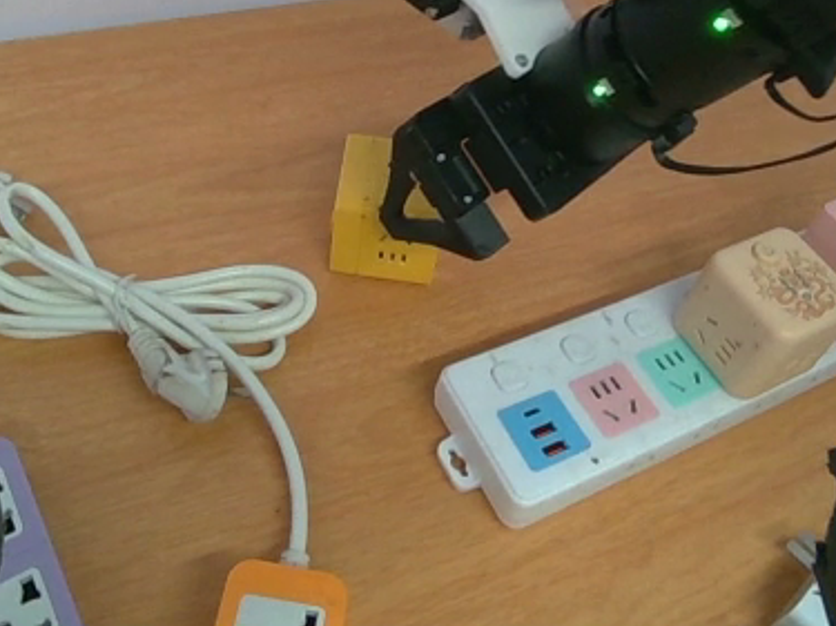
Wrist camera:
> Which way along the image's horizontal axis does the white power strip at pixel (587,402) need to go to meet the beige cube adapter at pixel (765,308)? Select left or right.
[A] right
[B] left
[A]
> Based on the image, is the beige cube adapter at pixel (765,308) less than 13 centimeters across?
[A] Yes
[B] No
[A]
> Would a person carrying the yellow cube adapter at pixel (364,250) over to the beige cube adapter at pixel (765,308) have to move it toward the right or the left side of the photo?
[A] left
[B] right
[B]
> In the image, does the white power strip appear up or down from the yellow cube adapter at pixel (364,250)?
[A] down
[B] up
[A]
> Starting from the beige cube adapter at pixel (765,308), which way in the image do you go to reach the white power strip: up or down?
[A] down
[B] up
[A]
